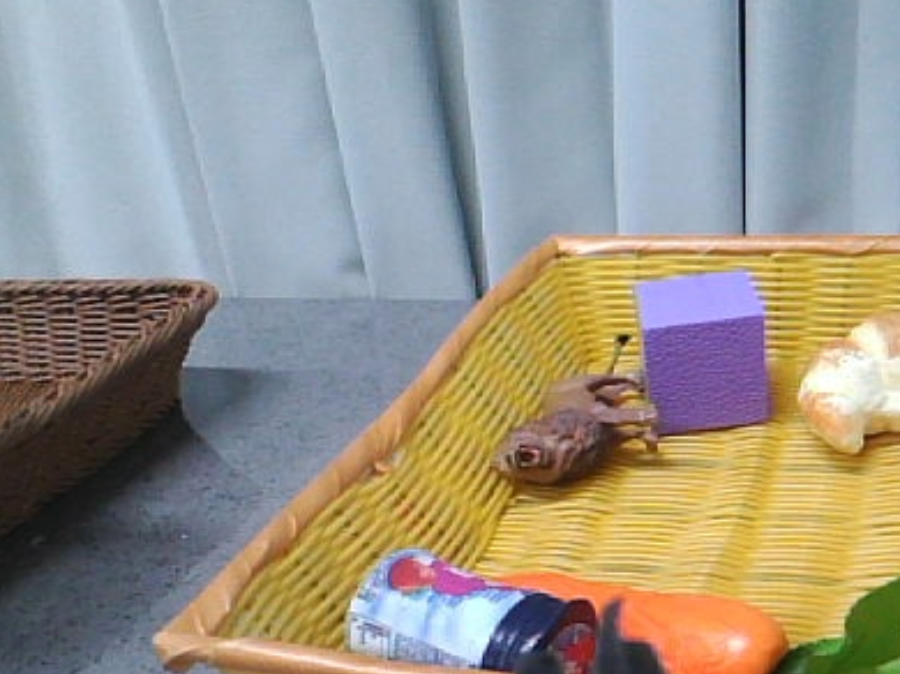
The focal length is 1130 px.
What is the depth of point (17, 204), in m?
0.90
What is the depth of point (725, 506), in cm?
51.4
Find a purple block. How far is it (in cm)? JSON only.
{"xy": [702, 324], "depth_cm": 54.0}
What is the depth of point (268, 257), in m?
0.86
